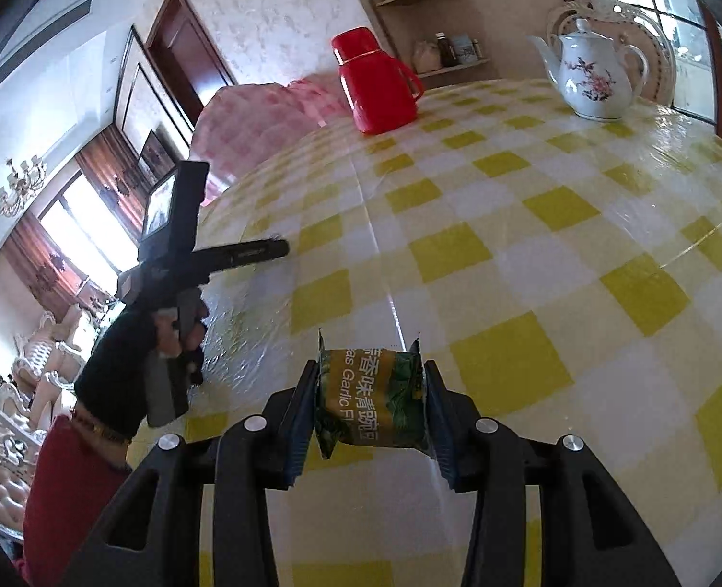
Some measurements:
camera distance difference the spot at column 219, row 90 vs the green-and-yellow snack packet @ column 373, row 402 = 886 millimeters
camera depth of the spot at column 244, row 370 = 226 millimeters
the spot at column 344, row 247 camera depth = 289 millimeters
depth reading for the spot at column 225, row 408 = 205 millimeters
